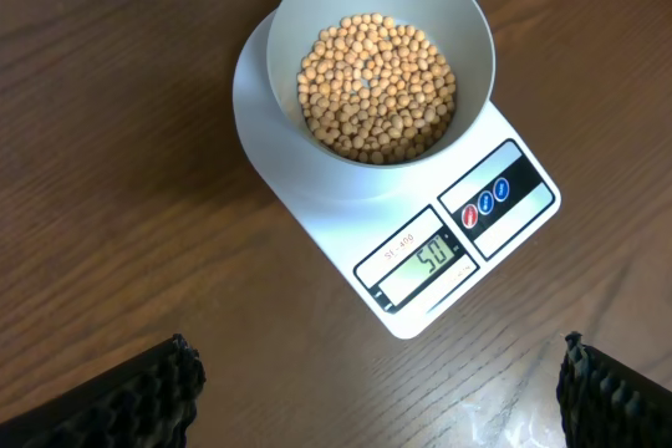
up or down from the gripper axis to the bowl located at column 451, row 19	up
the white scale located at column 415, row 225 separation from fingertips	17 cm
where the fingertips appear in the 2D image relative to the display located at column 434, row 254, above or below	below
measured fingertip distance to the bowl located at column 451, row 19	21 cm
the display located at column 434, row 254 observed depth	27 cm
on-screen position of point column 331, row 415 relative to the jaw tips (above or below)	below
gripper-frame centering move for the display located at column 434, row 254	3 cm to the right; 6 cm down
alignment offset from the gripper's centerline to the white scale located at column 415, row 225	2 cm to the right; 4 cm down
